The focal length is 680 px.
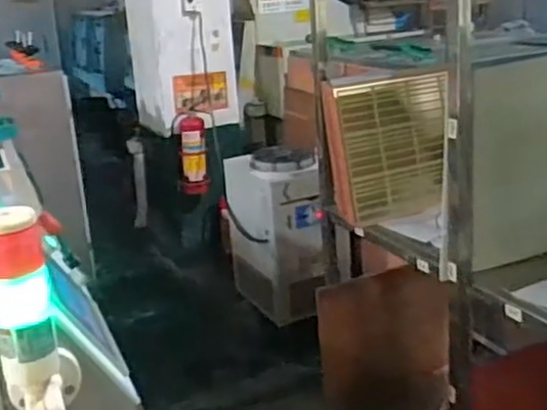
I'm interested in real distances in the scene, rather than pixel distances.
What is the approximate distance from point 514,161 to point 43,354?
5.168 feet

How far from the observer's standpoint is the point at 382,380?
7.773ft

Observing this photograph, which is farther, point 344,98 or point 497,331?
point 497,331

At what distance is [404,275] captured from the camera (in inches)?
87.22

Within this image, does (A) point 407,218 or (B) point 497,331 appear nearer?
(A) point 407,218

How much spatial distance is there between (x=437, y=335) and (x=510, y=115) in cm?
76.2

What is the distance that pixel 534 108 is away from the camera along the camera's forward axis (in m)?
1.816

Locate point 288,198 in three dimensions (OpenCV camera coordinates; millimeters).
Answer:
(63, -28, 2918)

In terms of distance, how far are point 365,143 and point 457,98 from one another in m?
0.557

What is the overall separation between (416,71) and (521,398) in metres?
0.973

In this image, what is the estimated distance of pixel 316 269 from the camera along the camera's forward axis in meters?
2.981

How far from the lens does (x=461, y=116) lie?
1.506m

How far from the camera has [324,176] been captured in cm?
222.0

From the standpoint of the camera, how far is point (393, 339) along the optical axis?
2.304 meters

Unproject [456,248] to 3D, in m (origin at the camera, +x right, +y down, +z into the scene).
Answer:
(0.430, 0.102, 1.619)

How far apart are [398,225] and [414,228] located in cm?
6.5

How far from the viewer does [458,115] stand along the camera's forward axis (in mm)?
1507

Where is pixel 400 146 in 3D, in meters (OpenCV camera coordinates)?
(0.393, -0.183, 2.107)

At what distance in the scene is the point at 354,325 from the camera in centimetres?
236.6

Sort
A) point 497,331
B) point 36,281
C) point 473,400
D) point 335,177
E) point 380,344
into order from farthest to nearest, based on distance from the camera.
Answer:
point 497,331 → point 380,344 → point 335,177 → point 473,400 → point 36,281

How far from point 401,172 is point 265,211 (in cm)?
93.3

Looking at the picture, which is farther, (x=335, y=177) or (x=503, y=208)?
(x=335, y=177)

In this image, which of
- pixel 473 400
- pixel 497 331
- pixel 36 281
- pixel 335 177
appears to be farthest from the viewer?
pixel 497 331
